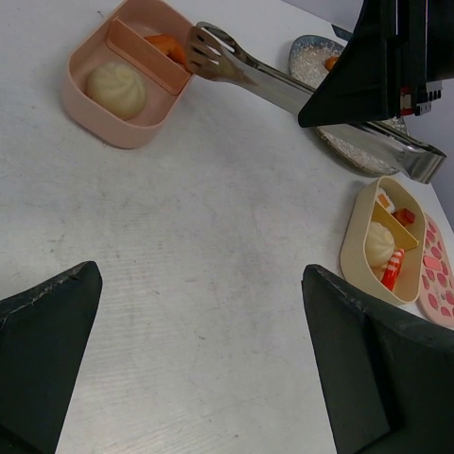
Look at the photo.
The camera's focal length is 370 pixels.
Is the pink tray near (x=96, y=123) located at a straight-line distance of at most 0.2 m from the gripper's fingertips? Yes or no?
no
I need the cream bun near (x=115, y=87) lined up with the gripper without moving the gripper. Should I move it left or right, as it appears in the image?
right
